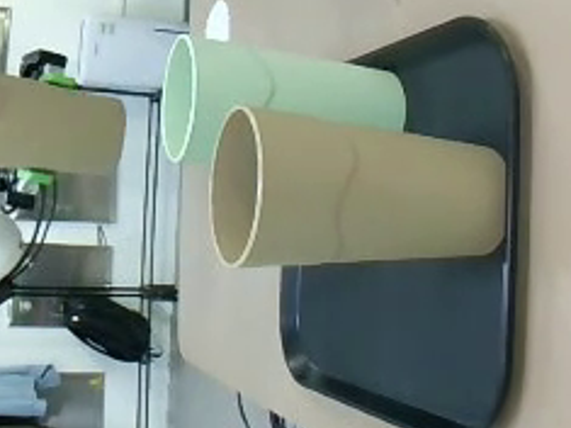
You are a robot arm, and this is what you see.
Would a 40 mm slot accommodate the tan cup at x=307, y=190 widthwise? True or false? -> false
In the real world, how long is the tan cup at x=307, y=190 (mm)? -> 167 mm
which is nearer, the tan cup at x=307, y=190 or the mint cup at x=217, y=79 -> the tan cup
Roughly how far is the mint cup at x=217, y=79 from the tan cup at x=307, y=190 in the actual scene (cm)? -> 14.7 cm
